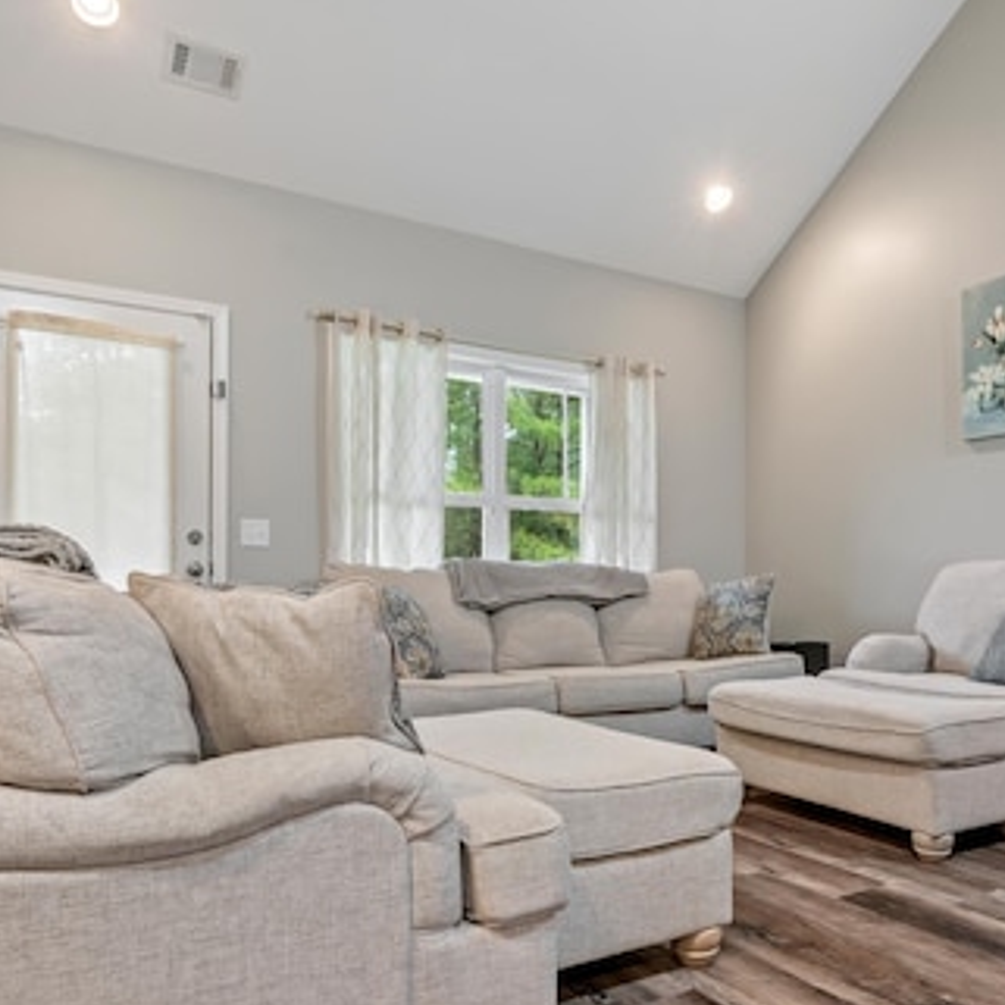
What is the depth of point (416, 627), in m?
3.838
